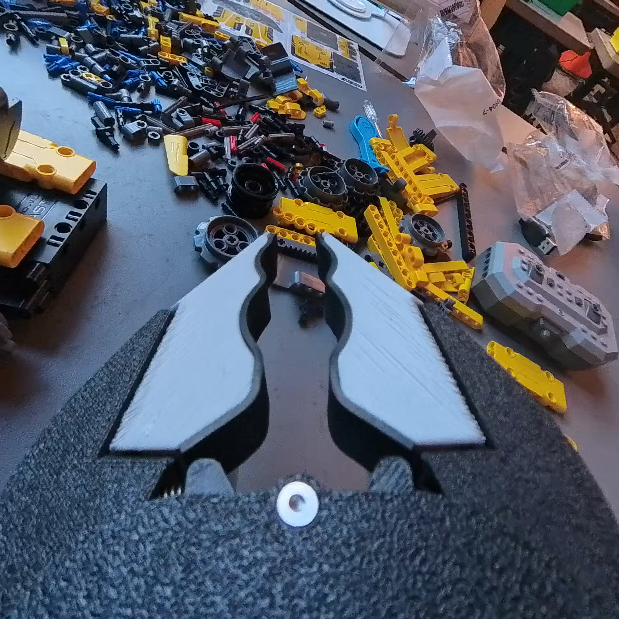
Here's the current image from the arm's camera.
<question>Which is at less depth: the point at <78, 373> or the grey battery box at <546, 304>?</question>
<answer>the point at <78, 373></answer>
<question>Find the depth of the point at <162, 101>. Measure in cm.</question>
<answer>24.5 cm</answer>
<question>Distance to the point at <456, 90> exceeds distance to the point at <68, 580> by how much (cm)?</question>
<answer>28.2 cm</answer>
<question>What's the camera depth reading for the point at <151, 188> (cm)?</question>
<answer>20.6 cm</answer>
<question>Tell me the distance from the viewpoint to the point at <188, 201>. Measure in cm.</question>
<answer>21.2 cm</answer>
